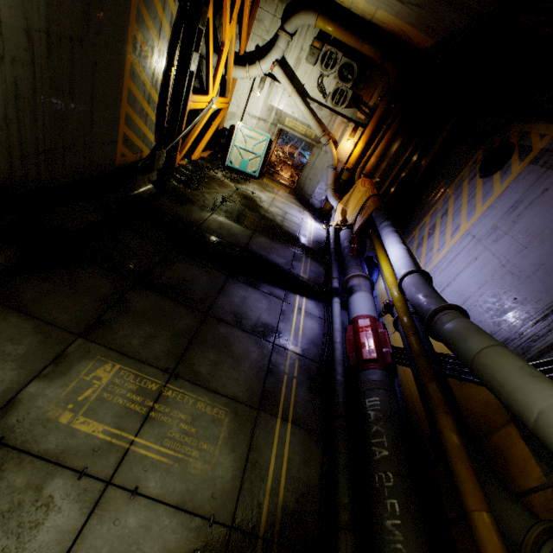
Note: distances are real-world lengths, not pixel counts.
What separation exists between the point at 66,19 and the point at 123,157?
3.02 meters

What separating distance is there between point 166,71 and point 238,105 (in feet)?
21.3

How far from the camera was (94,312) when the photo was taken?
4629 millimetres

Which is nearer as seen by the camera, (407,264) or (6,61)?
(6,61)

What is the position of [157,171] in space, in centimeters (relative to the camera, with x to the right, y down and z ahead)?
(-392, -346, 912)

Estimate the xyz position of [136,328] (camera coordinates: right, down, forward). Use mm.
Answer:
(-2392, 891, 4711)

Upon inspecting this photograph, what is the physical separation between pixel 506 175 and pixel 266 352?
20.6 feet

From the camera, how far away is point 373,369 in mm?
5324

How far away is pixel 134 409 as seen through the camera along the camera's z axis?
148 inches

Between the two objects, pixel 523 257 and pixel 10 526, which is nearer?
pixel 10 526

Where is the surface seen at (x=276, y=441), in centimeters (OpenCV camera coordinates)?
(-1, 252, 423)

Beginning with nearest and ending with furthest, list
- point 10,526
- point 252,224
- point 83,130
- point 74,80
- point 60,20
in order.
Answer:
1. point 10,526
2. point 60,20
3. point 74,80
4. point 83,130
5. point 252,224

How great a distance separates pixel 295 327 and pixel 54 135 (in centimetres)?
589

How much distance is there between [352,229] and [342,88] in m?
5.79

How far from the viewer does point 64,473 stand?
302 cm

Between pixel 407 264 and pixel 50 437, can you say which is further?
pixel 407 264

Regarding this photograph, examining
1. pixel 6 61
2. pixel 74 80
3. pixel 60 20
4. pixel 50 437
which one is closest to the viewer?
pixel 50 437

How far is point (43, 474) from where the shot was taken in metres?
2.94

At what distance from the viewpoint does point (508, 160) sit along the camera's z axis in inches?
237

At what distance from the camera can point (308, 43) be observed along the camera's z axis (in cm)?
1129

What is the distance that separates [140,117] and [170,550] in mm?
8248

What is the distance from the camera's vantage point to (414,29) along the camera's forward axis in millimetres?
9062

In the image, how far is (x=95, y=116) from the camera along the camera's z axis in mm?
5516
